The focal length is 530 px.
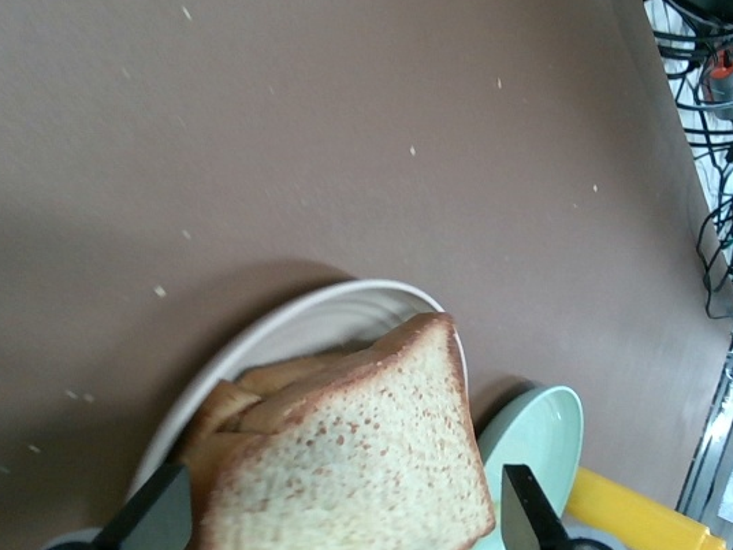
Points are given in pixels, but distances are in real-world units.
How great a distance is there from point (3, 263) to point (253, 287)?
86 millimetres

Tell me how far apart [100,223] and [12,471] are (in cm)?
8.2

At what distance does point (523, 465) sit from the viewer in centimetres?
14.2

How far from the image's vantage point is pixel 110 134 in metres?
0.166

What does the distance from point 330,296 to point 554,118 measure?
22.9cm

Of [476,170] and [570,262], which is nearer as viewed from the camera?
[476,170]

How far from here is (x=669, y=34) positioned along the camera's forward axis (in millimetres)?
460

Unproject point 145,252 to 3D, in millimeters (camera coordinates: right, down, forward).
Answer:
(-75, -8, 182)

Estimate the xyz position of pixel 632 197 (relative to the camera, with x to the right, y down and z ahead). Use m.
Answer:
(0.258, -0.075, 0.505)

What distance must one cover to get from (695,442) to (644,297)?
776mm

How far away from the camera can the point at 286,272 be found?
227mm

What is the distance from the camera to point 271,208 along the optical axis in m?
0.214

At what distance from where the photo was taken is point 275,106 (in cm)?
20.5

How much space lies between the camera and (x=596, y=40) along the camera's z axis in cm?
37.7

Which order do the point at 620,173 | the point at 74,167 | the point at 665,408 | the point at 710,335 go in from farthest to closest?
1. the point at 710,335
2. the point at 665,408
3. the point at 620,173
4. the point at 74,167

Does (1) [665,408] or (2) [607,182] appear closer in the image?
(2) [607,182]

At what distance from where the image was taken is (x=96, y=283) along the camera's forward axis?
0.173 m

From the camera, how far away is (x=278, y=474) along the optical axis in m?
0.180

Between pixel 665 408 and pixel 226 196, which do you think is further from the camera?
pixel 665 408

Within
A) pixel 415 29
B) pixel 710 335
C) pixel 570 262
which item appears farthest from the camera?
pixel 710 335

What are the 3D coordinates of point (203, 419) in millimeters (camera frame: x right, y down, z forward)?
(-58, 51, 190)

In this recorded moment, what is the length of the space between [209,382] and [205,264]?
0.043 meters

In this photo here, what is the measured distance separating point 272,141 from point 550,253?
0.267 meters
